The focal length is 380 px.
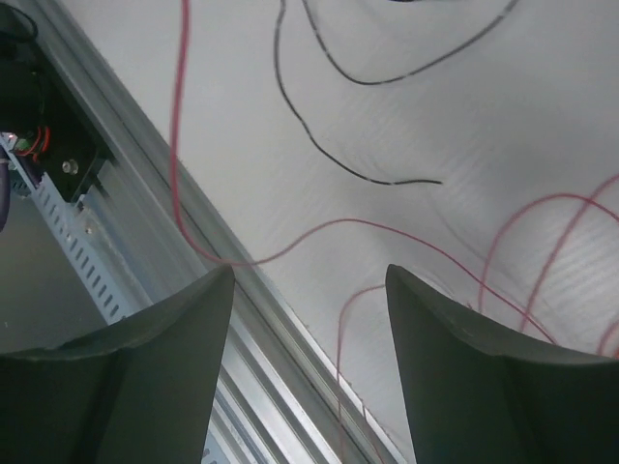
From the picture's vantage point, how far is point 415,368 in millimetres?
111

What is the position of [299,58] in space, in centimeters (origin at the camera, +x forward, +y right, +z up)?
(22.8, -0.7, 10.8)

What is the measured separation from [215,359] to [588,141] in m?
0.18

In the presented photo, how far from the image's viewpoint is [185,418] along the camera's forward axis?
0.322 feet

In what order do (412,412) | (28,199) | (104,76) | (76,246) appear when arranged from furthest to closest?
1. (28,199)
2. (76,246)
3. (104,76)
4. (412,412)

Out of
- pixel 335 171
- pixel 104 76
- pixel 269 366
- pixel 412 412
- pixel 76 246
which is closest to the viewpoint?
pixel 412 412

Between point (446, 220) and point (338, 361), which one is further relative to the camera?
point (338, 361)

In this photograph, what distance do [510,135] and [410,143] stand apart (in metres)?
0.05

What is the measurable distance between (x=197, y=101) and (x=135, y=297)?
171mm

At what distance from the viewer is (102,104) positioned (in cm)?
31.4

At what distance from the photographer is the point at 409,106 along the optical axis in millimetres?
202

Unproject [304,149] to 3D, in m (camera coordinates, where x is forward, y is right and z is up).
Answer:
(0.232, -0.004, 0.054)

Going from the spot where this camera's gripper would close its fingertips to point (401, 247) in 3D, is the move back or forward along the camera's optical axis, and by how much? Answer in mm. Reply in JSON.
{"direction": "forward", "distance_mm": 62}

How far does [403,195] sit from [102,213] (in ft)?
0.86

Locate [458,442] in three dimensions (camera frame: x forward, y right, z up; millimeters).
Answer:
(80, 32, -44)

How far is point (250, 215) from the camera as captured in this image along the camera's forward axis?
0.26 metres

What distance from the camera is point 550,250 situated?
17.9cm

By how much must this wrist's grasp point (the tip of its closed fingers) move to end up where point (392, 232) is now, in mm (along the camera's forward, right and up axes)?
(63, 47, 20)

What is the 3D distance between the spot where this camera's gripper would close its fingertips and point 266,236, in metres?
0.11

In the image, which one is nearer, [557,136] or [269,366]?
[557,136]

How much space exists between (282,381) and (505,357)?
0.699 ft

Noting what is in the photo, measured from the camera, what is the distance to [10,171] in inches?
15.52

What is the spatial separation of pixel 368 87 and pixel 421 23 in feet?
0.13

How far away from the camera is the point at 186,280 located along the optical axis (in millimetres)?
290

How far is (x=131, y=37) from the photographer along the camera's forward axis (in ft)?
0.96

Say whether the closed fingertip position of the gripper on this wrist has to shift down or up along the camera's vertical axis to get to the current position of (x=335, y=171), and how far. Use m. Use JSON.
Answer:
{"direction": "up", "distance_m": 0.056}
